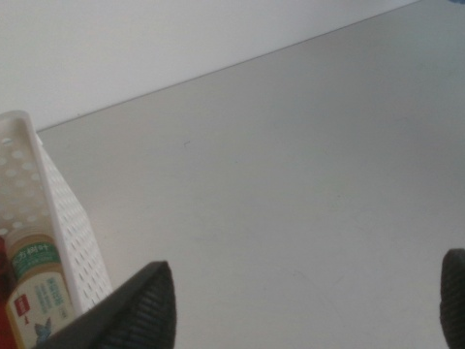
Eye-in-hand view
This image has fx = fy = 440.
To line the gripper up with the yellow tea bottle at x=37, y=292, it needs to move 9 in to the left.
From the hand camera's perspective, the yellow tea bottle at x=37, y=292 is offset from the gripper centerline by 6 in down.
The gripper's remaining advance to be level with the yellow tea bottle at x=37, y=292 is 8 in.
